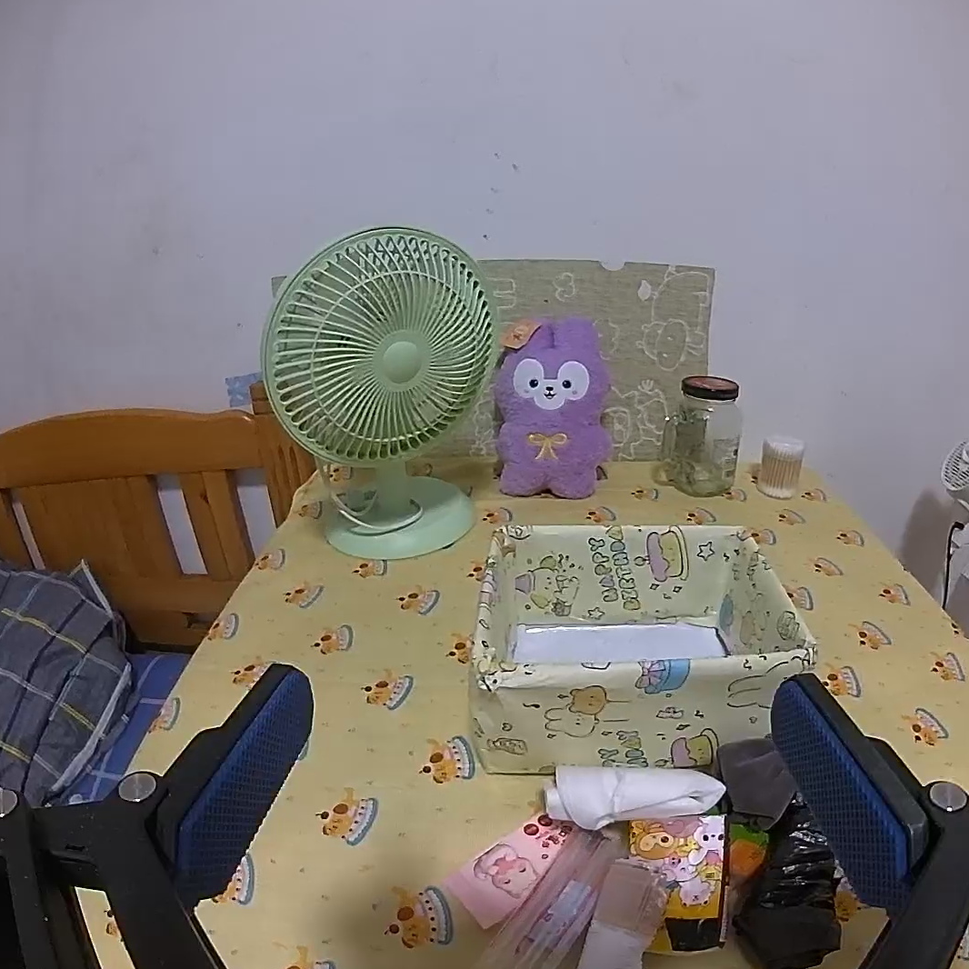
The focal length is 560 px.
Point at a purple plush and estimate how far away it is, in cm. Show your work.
Position in the image: (552, 419)
Edges: (549, 321), (554, 496)
Size in the image = sqrt((554 - 549)^2 + (496 - 321)^2) = 175 px
True size: about 22.2 cm
Depth = focal length * true size / size in the image = 560 * 22.2 / 175 = 71.0 cm
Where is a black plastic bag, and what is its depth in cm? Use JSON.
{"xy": [793, 903], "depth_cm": 20.3}
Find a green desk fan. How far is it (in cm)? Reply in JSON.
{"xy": [384, 410], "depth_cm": 45.6}
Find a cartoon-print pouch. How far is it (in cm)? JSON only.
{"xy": [684, 866], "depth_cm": 22.9}
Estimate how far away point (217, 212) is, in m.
0.598
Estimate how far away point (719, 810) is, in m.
0.262
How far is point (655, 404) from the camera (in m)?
0.760
